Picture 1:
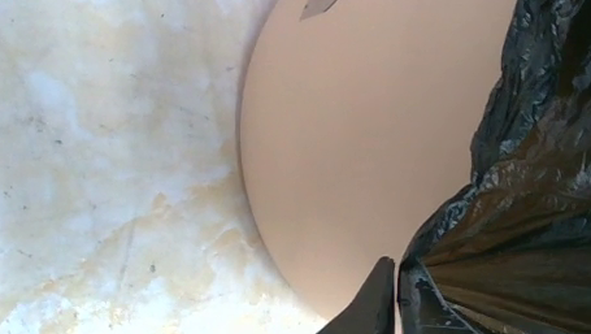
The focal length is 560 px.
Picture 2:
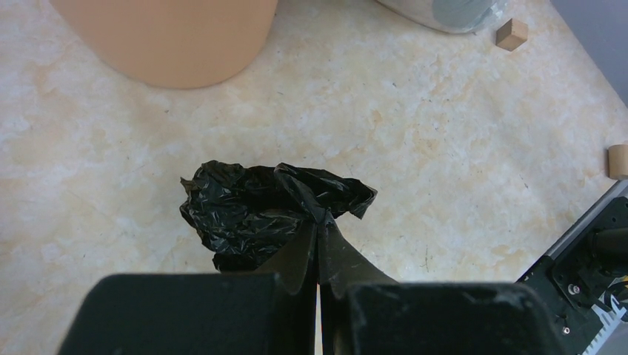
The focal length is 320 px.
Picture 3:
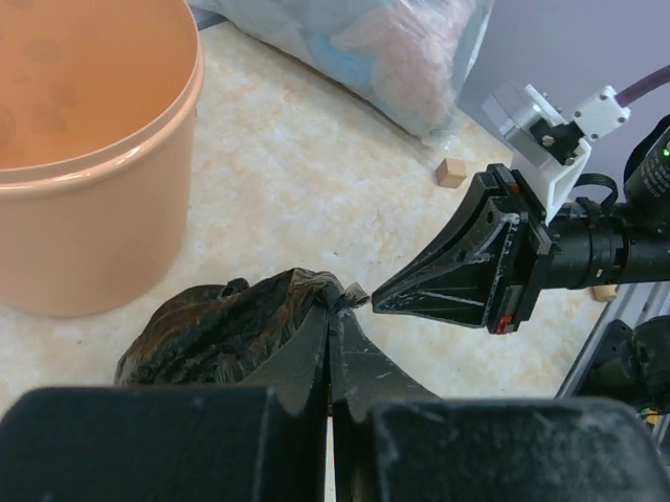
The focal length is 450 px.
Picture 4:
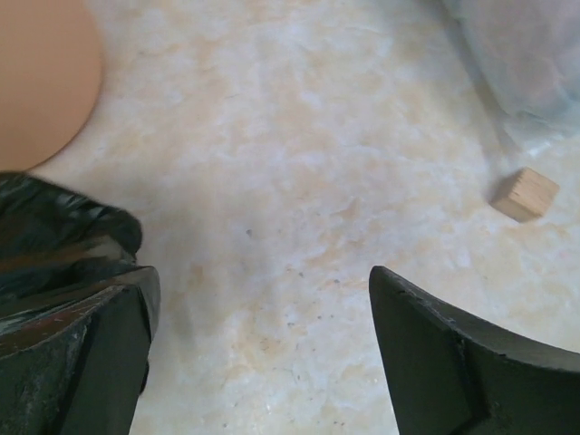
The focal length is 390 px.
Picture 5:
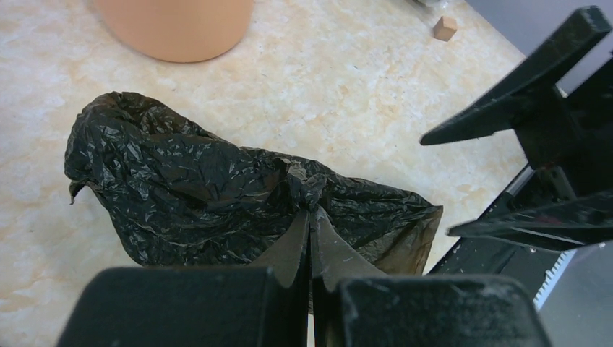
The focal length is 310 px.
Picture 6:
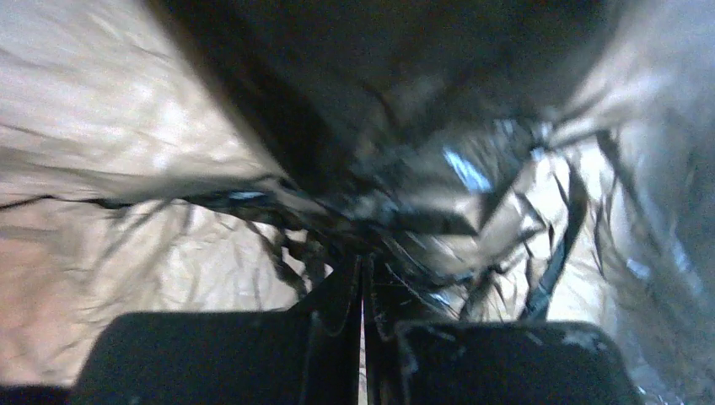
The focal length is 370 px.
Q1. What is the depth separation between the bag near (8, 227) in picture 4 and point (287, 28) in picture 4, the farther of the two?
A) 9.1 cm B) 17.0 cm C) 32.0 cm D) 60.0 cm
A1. B

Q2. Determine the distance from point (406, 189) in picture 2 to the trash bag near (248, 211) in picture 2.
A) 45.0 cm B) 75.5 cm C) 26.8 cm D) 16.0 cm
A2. C

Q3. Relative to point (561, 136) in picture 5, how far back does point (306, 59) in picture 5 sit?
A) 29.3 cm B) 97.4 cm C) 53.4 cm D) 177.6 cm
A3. A

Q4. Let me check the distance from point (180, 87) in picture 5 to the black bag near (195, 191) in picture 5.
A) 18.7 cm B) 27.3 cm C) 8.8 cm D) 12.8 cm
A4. B

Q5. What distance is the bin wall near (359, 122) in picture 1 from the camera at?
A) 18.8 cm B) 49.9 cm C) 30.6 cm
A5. A

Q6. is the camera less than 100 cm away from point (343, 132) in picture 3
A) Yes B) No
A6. A

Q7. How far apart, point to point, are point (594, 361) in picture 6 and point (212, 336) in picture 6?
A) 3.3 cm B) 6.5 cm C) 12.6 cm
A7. A

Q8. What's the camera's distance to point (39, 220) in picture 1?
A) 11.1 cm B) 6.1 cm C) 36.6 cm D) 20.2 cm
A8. D

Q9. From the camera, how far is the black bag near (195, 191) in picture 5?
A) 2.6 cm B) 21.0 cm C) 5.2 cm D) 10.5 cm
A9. B

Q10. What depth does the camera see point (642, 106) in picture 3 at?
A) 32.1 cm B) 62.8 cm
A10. B

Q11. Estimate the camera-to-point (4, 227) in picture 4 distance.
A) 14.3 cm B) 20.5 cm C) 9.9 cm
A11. B

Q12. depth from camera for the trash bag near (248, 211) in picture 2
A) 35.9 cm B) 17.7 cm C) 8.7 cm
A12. B

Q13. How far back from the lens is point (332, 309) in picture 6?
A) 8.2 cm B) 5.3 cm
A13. A

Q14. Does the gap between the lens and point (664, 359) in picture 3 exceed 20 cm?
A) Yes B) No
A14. A

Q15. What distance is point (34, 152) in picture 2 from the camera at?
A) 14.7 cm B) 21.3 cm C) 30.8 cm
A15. C

